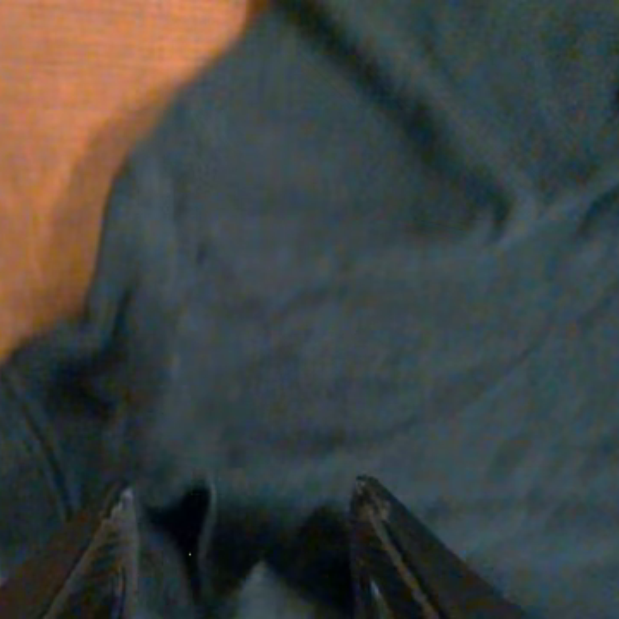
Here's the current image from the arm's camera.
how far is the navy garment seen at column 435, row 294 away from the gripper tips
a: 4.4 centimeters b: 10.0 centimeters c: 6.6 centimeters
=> b
